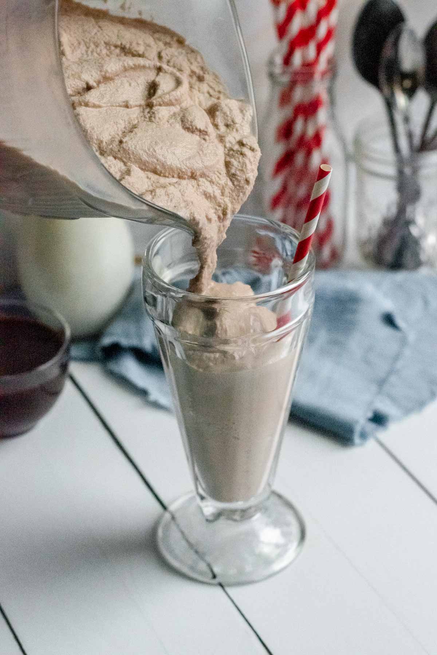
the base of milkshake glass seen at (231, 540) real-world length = 8 cm
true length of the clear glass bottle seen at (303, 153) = 16 cm
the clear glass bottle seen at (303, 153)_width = 6 cm
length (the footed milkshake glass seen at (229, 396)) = 19 cm
